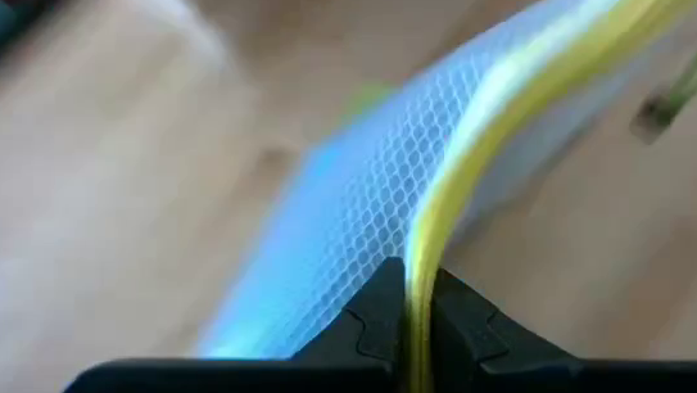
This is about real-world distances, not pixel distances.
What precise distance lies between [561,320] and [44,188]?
1.328ft

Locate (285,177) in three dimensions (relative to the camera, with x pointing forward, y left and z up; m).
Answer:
(0.300, 0.045, 0.013)

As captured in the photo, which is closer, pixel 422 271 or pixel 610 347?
pixel 422 271

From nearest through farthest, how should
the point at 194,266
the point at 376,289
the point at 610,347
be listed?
the point at 376,289, the point at 610,347, the point at 194,266

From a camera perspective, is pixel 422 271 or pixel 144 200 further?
pixel 144 200

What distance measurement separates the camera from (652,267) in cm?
21.8

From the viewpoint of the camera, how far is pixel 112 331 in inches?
11.48

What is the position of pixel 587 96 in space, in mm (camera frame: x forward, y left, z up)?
(264, -156, 65)

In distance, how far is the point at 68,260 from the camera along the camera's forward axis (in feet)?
1.06

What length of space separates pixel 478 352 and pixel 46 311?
0.35m

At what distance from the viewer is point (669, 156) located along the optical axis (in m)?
0.24

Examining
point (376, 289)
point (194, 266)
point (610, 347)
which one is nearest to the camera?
point (376, 289)

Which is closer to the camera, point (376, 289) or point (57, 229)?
point (376, 289)

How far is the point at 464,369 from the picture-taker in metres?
0.06

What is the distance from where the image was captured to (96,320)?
0.30 m

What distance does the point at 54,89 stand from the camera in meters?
0.40

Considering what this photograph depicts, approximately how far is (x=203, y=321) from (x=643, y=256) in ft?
0.89

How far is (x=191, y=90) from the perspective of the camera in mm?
355

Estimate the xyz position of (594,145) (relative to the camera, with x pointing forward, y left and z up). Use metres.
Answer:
(0.250, -0.153, 0.031)

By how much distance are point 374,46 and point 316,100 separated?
62 mm

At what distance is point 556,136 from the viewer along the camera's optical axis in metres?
0.26

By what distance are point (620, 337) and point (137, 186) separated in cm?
34.2
